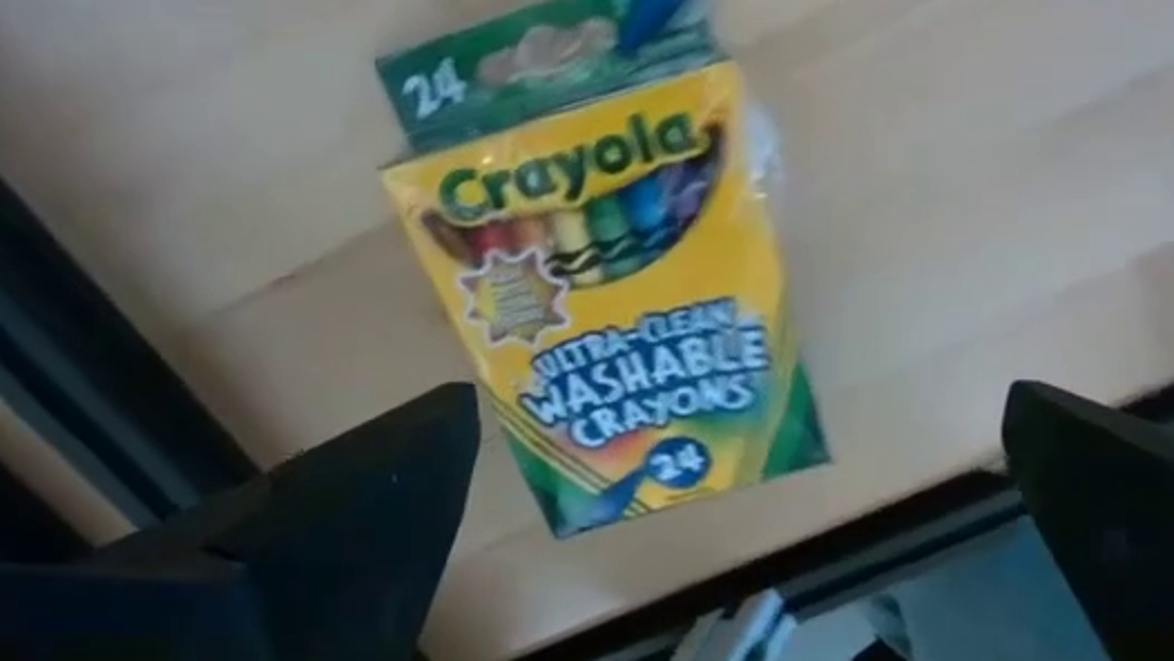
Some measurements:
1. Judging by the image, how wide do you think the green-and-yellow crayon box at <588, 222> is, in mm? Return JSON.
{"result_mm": 67}
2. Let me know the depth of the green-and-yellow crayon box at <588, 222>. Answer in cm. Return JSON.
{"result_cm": 14.2}
